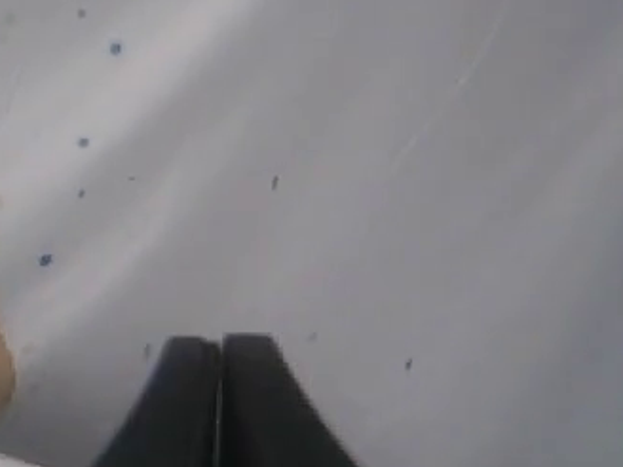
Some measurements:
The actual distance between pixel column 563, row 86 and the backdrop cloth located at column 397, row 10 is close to 170 mm.
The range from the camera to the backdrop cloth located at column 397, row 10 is 811 mm.
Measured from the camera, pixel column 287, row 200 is 833 mm away.
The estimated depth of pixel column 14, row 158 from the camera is 771 mm.
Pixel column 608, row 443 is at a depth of 981 mm.
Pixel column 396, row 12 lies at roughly 812 mm from the camera.
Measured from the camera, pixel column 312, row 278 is 857 mm away.
